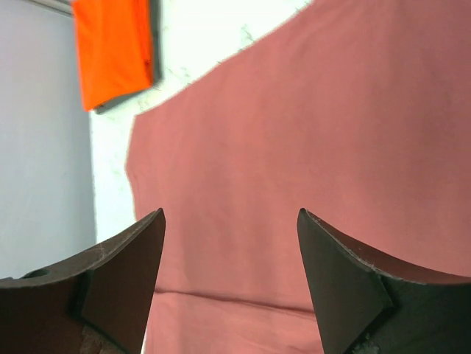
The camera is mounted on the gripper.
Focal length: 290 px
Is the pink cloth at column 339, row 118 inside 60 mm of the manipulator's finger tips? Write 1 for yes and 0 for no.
0

